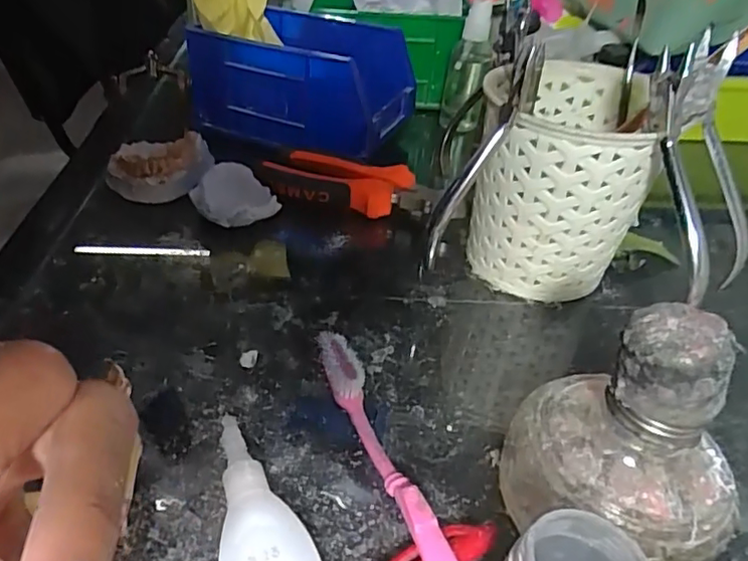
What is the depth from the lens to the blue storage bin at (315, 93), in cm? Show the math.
Edge pixels: (187, 63), (416, 98)
True span across the view ≈ 19.8 cm
Apparent span = √((416 - 187)² + (98 - 63)²) = 232 px
Focal length ≈ 570 px
Distance from the camera = focal length × true span / apparent span = 570 × 19.8 / 232 = 48.6 cm
